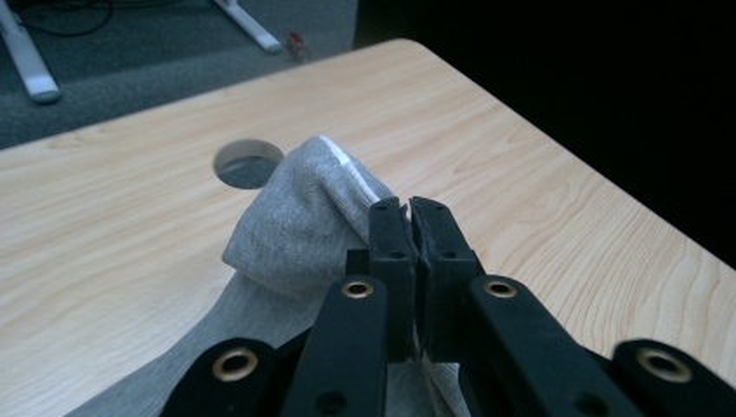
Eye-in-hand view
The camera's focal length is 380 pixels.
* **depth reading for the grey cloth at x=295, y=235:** 146 mm
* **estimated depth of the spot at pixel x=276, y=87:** 324 mm
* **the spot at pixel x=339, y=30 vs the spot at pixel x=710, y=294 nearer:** The spot at pixel x=710, y=294
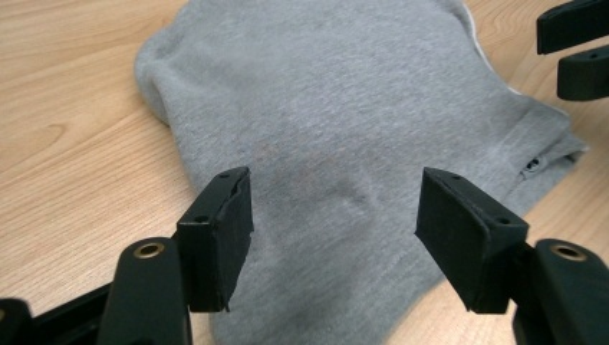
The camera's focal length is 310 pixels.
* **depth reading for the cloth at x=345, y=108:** 143 mm
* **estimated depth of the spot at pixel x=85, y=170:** 155 mm
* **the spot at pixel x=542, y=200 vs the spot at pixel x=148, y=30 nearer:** The spot at pixel x=542, y=200
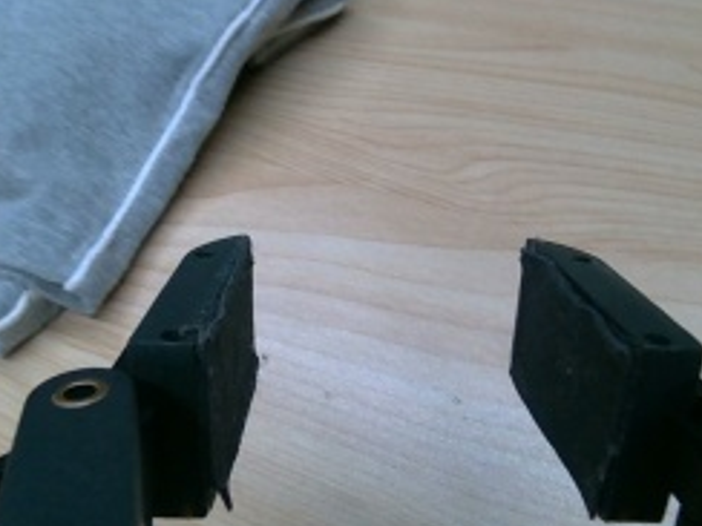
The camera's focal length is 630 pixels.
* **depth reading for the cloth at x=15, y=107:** 193 mm
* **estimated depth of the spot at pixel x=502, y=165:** 208 mm
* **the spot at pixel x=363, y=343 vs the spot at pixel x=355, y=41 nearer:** The spot at pixel x=363, y=343
